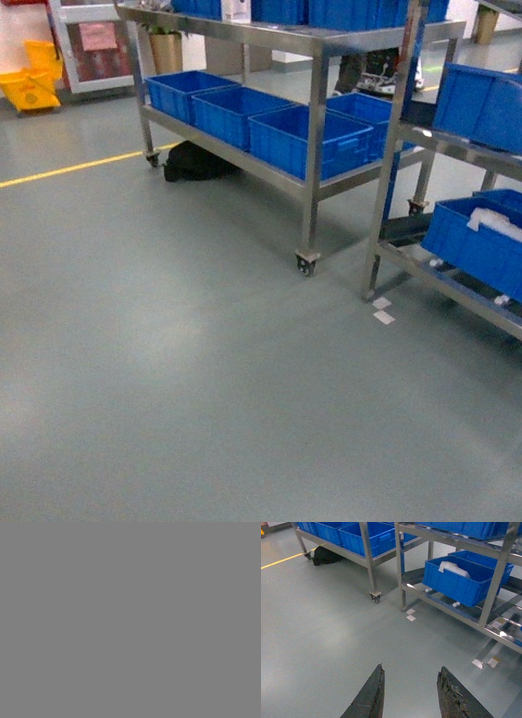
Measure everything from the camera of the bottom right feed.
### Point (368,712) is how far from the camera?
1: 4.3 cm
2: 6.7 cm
2

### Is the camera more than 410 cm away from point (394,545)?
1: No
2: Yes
1

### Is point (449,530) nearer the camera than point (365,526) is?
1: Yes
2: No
1

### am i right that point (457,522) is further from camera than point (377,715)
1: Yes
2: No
1

